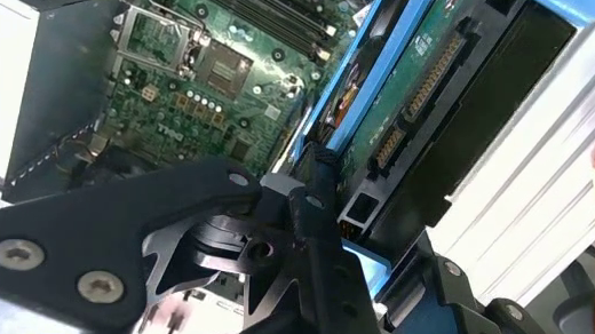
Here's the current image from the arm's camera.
Check whether the width of the processor chip seen at (x=222, y=69) is under 3 inches. Return a boolean. Answer: true
Along the viewing direction, how far away is the processor chip seen at (x=222, y=69)? Answer: Its depth is about 16.5 inches.
